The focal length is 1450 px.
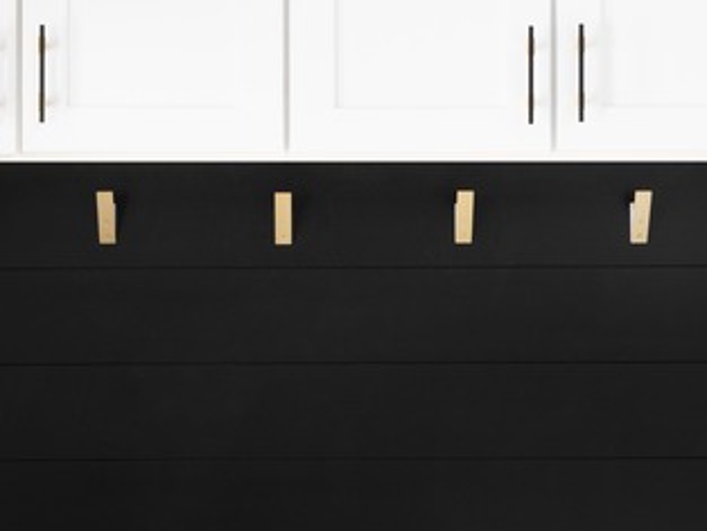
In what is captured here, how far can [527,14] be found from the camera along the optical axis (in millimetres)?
2790

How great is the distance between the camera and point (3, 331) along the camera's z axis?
3009mm

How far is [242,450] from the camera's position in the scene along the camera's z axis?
3.03m

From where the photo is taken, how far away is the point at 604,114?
2794mm

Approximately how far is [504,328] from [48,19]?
44.5 inches

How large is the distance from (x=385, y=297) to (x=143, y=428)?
0.58 meters

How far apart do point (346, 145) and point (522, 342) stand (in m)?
0.63

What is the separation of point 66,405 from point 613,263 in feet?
3.91

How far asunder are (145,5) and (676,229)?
1.21 m

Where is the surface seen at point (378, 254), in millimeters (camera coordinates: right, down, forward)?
(52, -23, 3077)

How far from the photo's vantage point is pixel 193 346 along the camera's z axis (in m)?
3.04

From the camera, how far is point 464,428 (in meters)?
3.06

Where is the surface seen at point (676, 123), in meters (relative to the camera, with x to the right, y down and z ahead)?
(0.61, -0.27, 2.81)

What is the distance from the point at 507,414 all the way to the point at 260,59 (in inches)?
36.1

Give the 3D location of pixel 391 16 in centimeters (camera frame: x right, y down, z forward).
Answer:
(7, -47, 278)

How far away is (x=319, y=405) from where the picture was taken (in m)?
3.04

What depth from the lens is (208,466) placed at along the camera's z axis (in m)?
3.02

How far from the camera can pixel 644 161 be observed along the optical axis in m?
2.95
